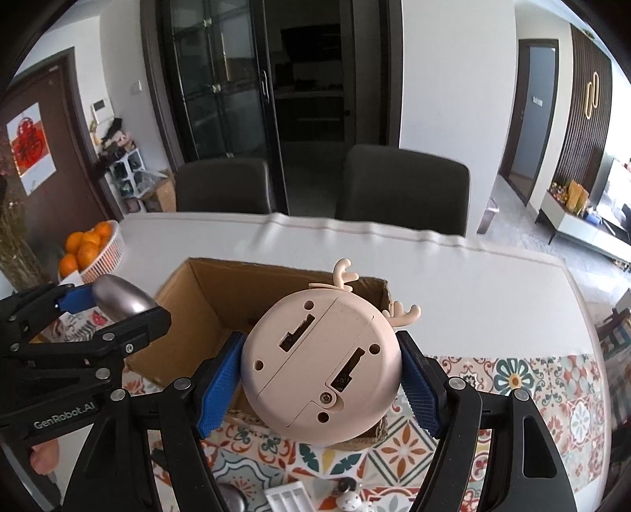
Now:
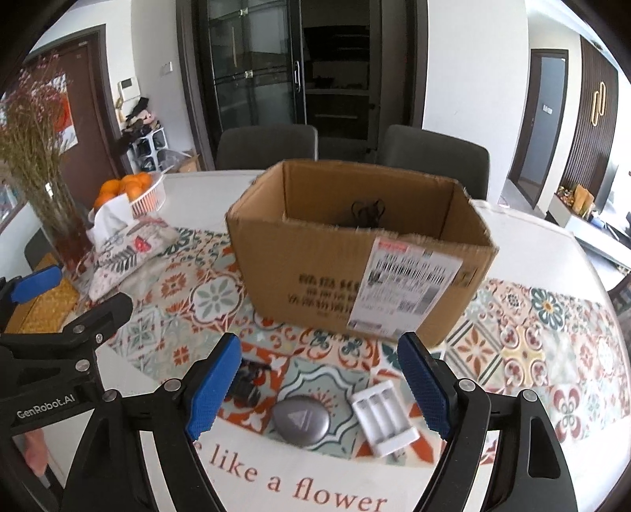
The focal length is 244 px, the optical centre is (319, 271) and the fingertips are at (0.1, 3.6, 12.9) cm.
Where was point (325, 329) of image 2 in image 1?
[245, 429]
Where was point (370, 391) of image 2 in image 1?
[282, 488]
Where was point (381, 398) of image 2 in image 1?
[292, 494]
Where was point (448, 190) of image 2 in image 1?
[377, 292]
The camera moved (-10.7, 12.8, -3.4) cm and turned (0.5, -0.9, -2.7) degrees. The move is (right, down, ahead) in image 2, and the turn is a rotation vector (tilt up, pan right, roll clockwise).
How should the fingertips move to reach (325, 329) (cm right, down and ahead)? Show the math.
Same point in image 1: (245, 429)
Lens distortion: too large to triangulate
Depth ≈ 28.3 cm
Right of the camera ≈ 0.8 cm
Down from the camera ≈ 7.0 cm
From the fingertips = (right, down, depth) − fingertips = (0.8, 7.0, 28.3) − (0.1, 3.6, 12.9) = (0.7, 3.4, 15.4) cm
Between the fingers? no
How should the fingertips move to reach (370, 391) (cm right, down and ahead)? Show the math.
Same point in image 1: (282, 488)
Lens distortion: too large to triangulate
Depth ≈ 22.4 cm
Right of the camera ≈ 5.2 cm
Down from the camera ≈ 12.3 cm
From the fingertips = (right, down, depth) − fingertips = (5.2, 12.3, 22.4) − (0.1, 3.6, 12.9) = (5.1, 8.7, 9.5) cm
Between the fingers? no
